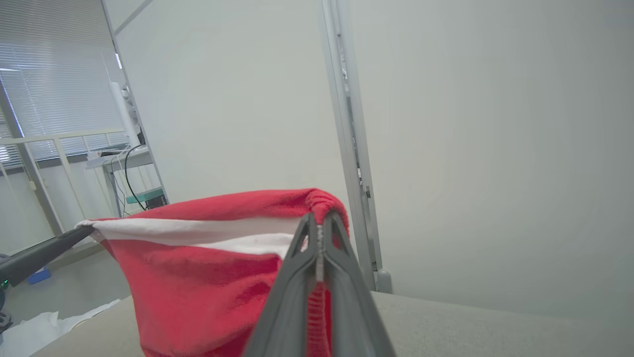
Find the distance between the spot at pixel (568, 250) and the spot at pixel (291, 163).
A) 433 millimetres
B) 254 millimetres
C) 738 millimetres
C) 738 millimetres

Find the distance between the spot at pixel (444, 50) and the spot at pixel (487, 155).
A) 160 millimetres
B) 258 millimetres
B) 258 millimetres

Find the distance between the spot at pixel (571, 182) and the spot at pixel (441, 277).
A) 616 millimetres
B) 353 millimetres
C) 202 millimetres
B) 353 millimetres

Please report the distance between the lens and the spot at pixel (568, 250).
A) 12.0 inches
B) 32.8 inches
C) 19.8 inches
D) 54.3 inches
C) 19.8 inches

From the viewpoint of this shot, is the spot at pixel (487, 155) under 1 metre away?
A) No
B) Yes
B) Yes

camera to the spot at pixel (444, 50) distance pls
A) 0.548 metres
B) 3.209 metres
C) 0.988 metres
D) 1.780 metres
A) 0.548 metres

